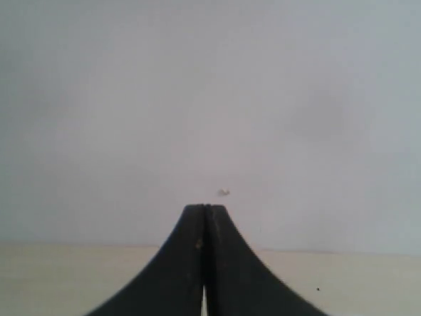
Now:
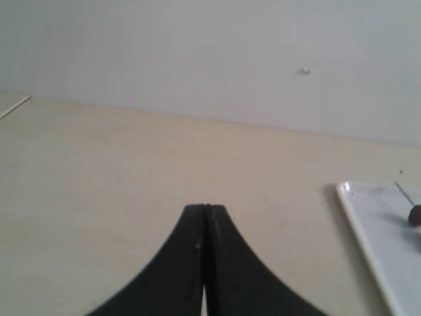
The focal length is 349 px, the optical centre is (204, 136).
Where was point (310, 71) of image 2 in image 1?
[229, 192]
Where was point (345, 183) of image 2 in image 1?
hidden
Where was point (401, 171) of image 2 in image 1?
[319, 288]
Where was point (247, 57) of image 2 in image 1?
[169, 186]
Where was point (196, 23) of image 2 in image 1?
[117, 160]
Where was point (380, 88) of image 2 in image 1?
[290, 204]
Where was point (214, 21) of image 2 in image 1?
[134, 158]
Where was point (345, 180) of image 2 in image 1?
hidden
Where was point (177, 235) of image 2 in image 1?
on the gripper
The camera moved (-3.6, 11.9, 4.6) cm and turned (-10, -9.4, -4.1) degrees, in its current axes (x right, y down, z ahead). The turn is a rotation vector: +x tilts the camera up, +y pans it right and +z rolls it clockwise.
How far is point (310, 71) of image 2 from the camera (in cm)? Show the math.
Same point in image 1: (229, 192)
Lens distortion: small
Without the rotation = (229, 192) rotated by (10, 9.4, 4.1) degrees = (285, 135)
Disparity in y = 135 - 71 = 64 px
Pixels from centre = 135 - 136 = -1 px
Depth = (focal length * move down - pixels from centre * move ahead) / disparity = (349 * 11.9 - (-1) * 4.6) / 64 = (4153.1 - (-4.6)) / 64 = 4157.7 / 64 = 65.0 cm
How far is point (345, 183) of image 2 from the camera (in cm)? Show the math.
Same point in image 1: hidden, so can't triangulate
Depth by eye ≈ 52.8 cm
